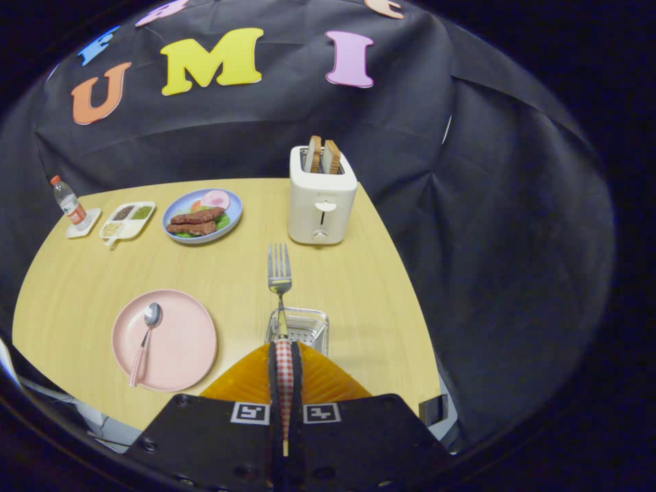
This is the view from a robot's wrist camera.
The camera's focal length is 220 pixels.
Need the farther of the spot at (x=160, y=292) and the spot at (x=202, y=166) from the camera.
The spot at (x=202, y=166) is deeper.
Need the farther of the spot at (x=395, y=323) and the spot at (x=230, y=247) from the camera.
The spot at (x=230, y=247) is deeper.
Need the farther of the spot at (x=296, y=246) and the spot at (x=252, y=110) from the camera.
The spot at (x=252, y=110) is deeper.
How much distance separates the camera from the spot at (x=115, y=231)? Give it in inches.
Its depth is about 14.2 in.
